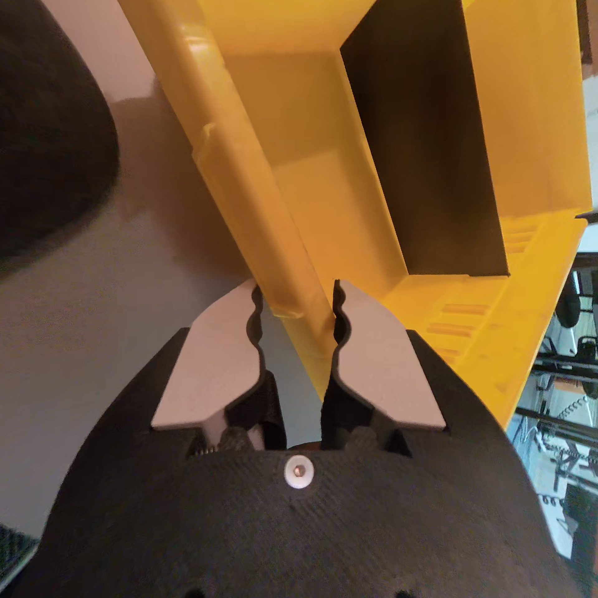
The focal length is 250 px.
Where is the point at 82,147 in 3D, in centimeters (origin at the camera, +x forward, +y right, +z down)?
(9.3, -8.0, -5.6)

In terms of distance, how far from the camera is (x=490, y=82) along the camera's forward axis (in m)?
0.222

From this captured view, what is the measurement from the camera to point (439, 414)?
6.5cm

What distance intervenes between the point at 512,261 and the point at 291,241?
198mm

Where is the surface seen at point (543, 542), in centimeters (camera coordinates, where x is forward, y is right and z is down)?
(4.5, 4.3, 4.3)

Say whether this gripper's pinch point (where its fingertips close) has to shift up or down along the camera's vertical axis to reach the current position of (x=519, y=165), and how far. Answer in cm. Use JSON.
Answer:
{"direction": "up", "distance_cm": 12.0}

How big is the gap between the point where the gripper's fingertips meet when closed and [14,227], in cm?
11.5

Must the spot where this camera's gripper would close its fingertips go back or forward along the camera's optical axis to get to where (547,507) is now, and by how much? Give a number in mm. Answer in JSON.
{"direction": "forward", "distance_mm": 1050}

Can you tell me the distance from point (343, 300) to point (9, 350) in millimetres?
129

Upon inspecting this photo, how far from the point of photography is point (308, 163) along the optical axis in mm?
170

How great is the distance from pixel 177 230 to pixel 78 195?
0.038 metres

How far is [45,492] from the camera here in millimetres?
97

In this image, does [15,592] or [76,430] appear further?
[76,430]

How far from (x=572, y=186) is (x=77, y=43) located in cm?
36.4

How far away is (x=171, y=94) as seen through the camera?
8.8 centimetres

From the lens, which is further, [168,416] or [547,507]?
[547,507]

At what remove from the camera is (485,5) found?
0.663 ft

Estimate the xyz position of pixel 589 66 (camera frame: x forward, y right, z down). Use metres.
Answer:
(2.253, 2.609, -2.085)

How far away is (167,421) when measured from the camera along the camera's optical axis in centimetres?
6.2

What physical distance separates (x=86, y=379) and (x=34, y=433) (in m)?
0.023

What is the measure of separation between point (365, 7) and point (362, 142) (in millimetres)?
71

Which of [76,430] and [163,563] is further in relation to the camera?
[76,430]

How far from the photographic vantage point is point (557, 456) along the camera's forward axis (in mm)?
3121

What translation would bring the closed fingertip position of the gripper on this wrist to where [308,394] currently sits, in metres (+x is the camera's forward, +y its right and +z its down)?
(0.038, 0.007, 0.078)

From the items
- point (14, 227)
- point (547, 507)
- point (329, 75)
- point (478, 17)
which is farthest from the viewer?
point (547, 507)

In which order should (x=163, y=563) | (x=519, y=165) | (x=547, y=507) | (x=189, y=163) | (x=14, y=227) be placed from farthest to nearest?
(x=547, y=507)
(x=519, y=165)
(x=189, y=163)
(x=14, y=227)
(x=163, y=563)

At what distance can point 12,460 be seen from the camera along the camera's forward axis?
0.301ft
